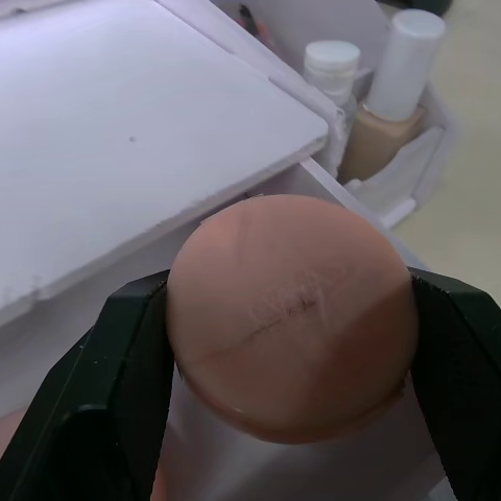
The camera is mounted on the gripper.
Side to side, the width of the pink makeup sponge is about 5.0cm.
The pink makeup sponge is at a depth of 8.0cm.
